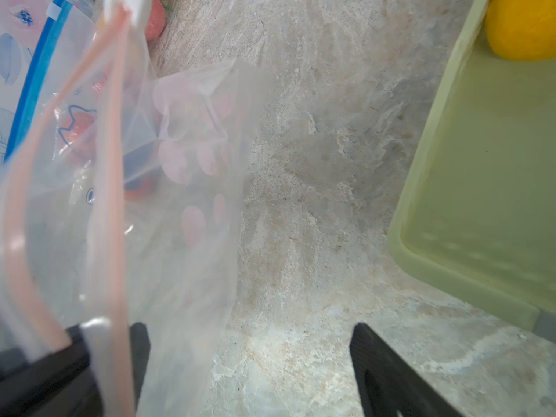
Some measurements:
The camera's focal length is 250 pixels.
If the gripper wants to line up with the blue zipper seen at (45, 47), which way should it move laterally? Left
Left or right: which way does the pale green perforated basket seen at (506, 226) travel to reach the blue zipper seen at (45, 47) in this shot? Left
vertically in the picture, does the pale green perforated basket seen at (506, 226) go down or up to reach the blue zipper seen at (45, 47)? Up
